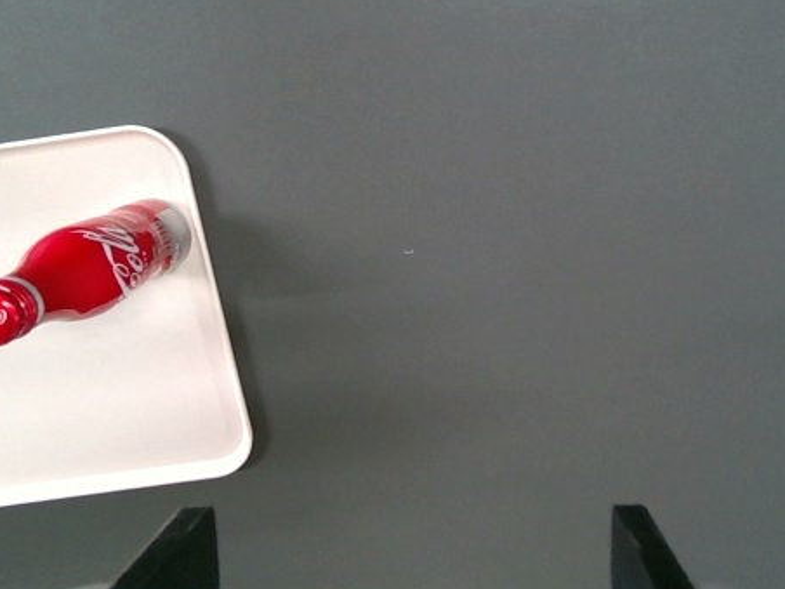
In the gripper's frame of reference, is the coke bottle up or down from the jaws' axis, and how much? Use a full sentence.
In the gripper frame, the vertical correction needed to align with the coke bottle is 0.040 meters up.
What is the distance that the fingertips are from the tray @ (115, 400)? Use a full sentence.
The tray lies roughly 0.419 meters from the fingertips.
How far left/right must the TCP travel to sit in line with the coke bottle? Use a full sentence.
The arm's lateral step to align the jaws with the coke bottle is 0.179 meters to the left.
From the tips of the fingers, how far forward along the approach axis is the coke bottle? Use a full sentence.
Ignoring sideways offset, the coke bottle is ahead of the fingertips along the gripper's axis by 0.197 meters.
